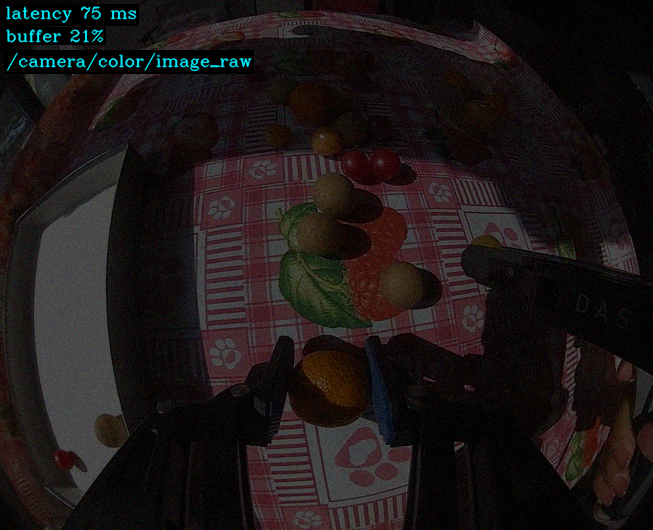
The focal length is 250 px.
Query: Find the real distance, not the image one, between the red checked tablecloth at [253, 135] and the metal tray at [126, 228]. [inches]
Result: The distance is about 4.7 inches.
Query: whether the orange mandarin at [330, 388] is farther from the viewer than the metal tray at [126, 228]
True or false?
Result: false
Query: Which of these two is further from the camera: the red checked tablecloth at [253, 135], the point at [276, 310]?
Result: The red checked tablecloth at [253, 135] is further.
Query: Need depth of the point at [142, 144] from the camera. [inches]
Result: The point at [142, 144] sits about 6.6 inches away.
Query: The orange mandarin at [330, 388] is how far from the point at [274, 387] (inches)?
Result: Somewhere around 0.9 inches.
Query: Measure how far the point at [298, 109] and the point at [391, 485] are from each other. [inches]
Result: My estimate is 10.7 inches.
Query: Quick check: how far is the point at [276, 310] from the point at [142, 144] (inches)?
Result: About 8.3 inches apart.
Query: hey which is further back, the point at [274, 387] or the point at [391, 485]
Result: The point at [391, 485] is the more distant one.
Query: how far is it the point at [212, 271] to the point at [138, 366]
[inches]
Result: Around 3.1 inches.
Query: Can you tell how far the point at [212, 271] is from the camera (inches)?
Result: About 5.6 inches.
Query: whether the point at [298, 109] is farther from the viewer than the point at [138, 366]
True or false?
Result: true
